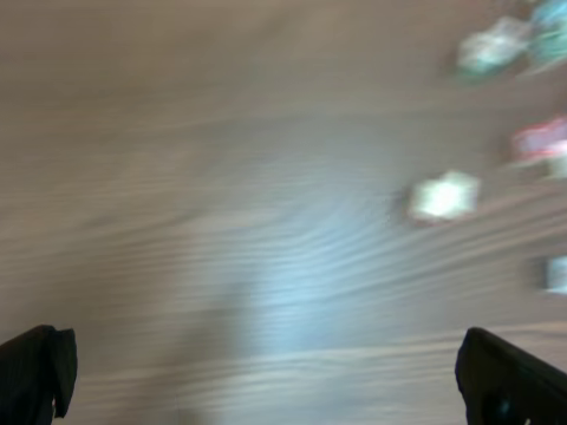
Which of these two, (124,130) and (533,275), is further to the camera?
(533,275)

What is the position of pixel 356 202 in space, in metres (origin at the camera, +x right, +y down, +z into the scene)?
(0.064, -0.009, 0.349)

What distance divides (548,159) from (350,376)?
28.4 cm

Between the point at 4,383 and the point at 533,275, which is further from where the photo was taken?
the point at 533,275

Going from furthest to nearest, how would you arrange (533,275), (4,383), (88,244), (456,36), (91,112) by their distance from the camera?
(456,36), (533,275), (91,112), (88,244), (4,383)

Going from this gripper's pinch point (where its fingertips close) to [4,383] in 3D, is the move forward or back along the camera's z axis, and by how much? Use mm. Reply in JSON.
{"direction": "back", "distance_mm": 27}

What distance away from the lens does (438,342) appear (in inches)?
13.22

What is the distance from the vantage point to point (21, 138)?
309mm

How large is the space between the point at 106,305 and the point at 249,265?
11.9cm

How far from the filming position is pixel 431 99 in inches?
15.17

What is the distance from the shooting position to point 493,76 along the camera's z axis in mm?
403

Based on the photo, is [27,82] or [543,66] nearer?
[27,82]

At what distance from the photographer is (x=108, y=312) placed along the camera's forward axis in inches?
11.56

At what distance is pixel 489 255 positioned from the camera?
0.361 m

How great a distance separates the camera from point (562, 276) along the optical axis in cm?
36.3

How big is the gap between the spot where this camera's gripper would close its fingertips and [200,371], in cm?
22.9

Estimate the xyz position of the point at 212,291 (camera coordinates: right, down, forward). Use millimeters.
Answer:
(-59, 64, 311)

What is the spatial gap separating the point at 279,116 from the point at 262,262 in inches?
5.31

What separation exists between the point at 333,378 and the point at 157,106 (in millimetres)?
277

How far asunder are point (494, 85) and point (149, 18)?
0.346 metres

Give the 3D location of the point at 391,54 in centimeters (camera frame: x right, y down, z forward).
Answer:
(10.6, -15.6, 38.8)

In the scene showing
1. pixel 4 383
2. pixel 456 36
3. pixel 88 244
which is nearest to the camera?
pixel 4 383

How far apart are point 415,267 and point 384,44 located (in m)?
0.220

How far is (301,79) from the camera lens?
36.6cm

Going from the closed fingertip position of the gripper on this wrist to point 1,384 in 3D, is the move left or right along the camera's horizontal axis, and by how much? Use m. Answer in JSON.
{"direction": "left", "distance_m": 0.044}

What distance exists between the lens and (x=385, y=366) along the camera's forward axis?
12.74 inches

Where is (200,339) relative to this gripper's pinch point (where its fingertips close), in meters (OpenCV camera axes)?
(-0.058, 0.068, 0.207)
